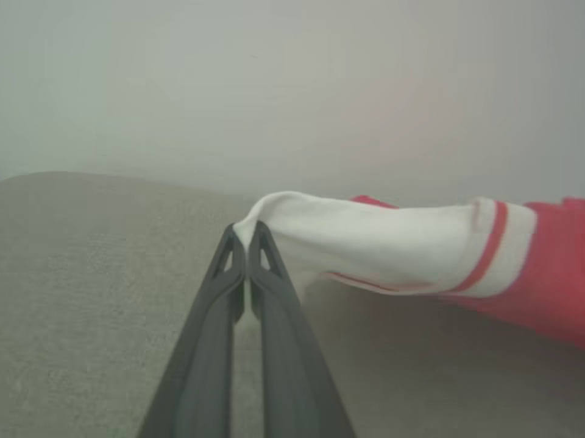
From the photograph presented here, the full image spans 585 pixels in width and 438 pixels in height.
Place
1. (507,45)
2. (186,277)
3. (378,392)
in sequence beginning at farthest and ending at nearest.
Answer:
1. (507,45)
2. (186,277)
3. (378,392)

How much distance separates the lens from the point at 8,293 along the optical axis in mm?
195

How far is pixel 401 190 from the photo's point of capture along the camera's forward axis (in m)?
0.571

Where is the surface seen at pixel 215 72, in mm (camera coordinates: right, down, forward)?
(-121, -232, 449)

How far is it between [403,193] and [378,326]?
0.376 metres

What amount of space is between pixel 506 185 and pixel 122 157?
70.9 cm

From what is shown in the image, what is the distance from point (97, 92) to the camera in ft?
1.496

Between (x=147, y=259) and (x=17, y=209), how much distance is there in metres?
0.164

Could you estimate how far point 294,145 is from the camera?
51.8cm

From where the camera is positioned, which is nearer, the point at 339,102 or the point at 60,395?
the point at 60,395

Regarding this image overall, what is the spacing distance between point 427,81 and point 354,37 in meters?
0.134

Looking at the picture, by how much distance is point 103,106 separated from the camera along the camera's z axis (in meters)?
0.469

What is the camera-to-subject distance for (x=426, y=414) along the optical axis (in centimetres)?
20.1

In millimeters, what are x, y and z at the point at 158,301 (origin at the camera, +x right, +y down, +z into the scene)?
(-103, 64, 221)

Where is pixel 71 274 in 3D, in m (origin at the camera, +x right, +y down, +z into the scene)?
(-0.179, 0.045, 0.222)

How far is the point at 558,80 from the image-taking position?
47.9cm

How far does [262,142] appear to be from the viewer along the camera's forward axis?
51.2 cm

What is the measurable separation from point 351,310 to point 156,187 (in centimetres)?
28.1

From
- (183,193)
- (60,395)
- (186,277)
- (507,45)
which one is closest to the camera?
(60,395)

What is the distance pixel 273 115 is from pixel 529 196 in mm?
498

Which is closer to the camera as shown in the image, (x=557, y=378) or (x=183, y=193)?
(x=557, y=378)

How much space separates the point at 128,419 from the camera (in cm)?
15.6
